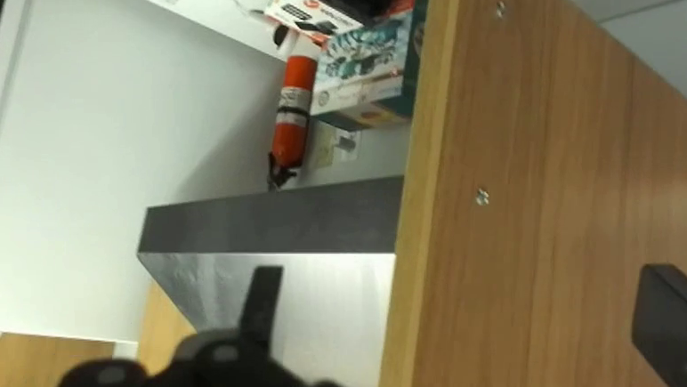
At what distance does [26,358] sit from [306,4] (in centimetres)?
180.9

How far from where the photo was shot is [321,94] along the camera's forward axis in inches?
58.59

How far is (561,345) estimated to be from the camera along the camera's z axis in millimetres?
376

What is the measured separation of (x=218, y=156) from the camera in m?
1.731

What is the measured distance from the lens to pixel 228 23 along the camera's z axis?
165.6 centimetres

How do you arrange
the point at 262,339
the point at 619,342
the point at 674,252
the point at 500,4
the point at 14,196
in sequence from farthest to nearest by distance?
the point at 14,196 → the point at 674,252 → the point at 619,342 → the point at 500,4 → the point at 262,339

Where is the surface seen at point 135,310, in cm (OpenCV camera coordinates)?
(-50.7, 28.4, 157.3)

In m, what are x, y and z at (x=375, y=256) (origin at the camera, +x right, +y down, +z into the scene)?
(0.030, 0.059, 0.613)

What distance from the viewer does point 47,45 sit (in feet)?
4.902

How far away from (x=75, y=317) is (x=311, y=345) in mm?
835

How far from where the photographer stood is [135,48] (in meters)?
1.610

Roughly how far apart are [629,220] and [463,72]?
0.190 metres

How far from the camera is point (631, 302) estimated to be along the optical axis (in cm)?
43.8

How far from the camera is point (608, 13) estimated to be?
1126mm

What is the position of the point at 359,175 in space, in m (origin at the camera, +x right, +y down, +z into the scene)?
(0.035, -0.041, 1.513)

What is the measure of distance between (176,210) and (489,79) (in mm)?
694

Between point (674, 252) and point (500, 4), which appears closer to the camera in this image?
point (500, 4)

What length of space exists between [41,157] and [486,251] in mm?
1377

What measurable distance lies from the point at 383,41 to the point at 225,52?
0.558 meters

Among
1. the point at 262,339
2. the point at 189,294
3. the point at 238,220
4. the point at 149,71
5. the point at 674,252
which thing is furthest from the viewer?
the point at 149,71

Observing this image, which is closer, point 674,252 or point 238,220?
point 674,252

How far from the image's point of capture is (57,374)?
8.065 feet
